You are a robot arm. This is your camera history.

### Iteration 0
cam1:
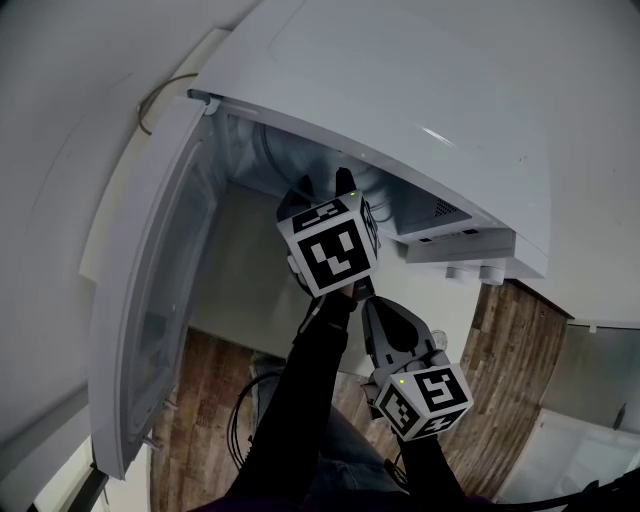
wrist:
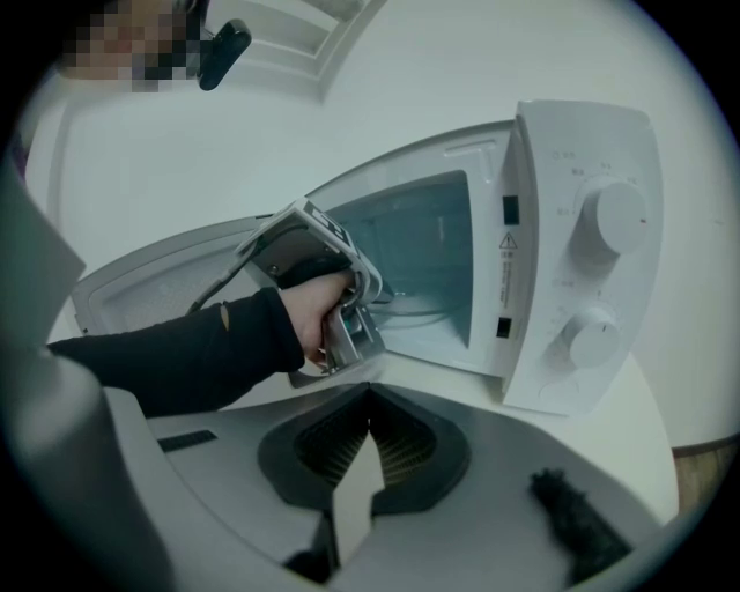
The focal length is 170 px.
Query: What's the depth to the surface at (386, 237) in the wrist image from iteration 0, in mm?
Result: 466 mm.
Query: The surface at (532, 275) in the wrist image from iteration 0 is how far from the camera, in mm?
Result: 93 mm.

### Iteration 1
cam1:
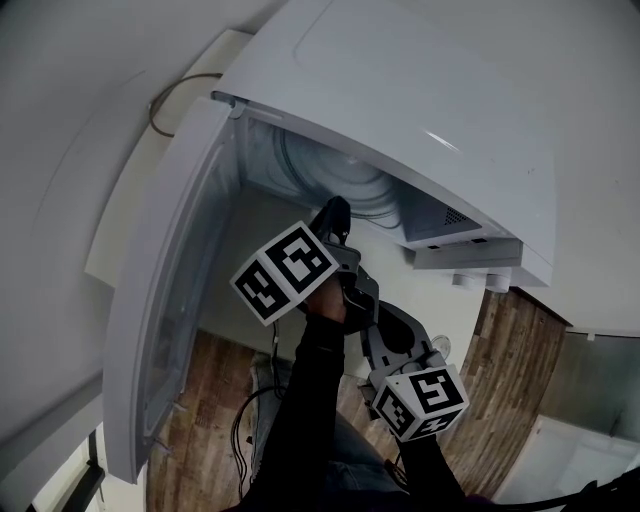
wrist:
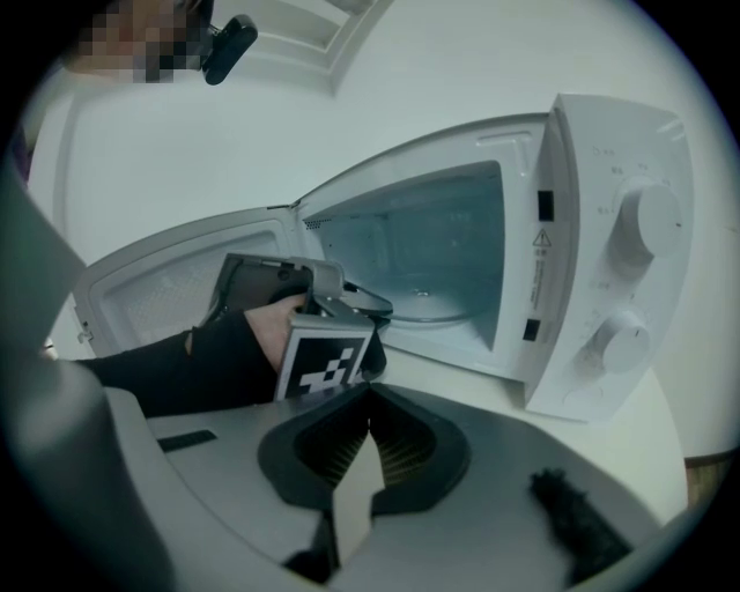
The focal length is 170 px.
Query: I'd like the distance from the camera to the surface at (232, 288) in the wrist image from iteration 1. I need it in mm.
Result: 129 mm.
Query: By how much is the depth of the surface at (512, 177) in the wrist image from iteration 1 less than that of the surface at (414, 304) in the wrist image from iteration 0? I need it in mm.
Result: 234 mm.
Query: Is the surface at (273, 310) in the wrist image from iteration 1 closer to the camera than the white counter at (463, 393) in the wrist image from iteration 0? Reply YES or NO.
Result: YES.
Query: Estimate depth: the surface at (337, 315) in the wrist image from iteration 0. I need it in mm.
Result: 133 mm.
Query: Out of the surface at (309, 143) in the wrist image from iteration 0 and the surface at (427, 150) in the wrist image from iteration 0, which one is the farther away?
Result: The surface at (309, 143) in the wrist image from iteration 0.
